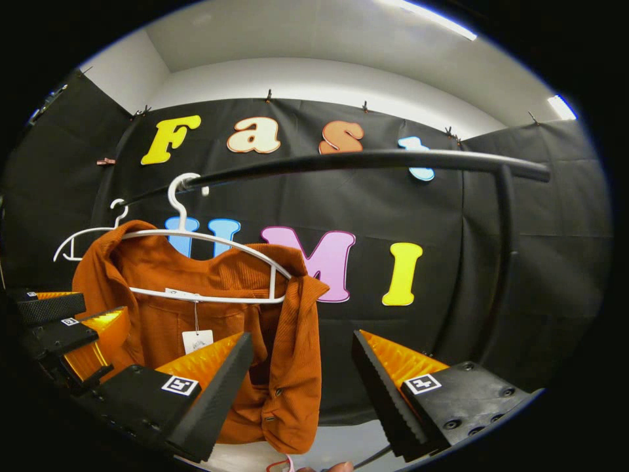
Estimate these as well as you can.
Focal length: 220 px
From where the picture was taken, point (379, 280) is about 78.2 cm away.
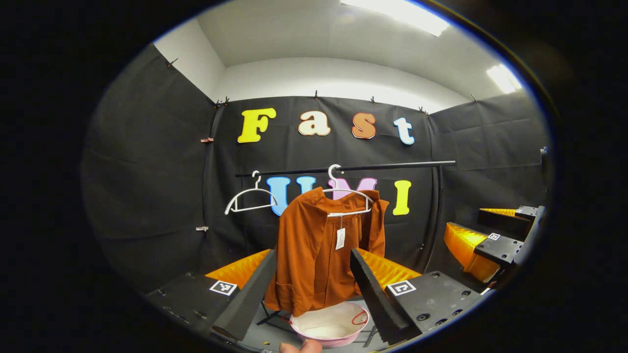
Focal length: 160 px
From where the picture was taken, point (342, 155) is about 109.8 cm away.
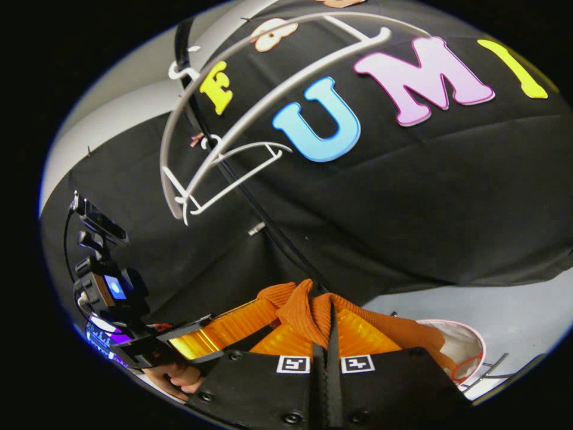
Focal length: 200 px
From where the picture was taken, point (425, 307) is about 74.4 cm away.
